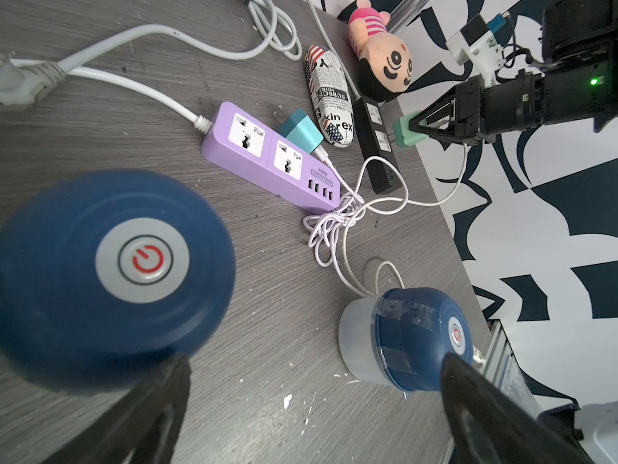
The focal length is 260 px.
(1) In top-left-origin pixel coordinates, is the y of the purple power strip minus the y of the red power button at 148,247 positive or negative?
Solution: negative
(2) Reading the image from its top edge downward, does the purple power strip come before the red power button at 148,247?
Solution: yes
(3) If you ran a tape measure from the lens to each object, which of the purple power strip or the red power button at 148,247 would give the larger reading?
Solution: the purple power strip
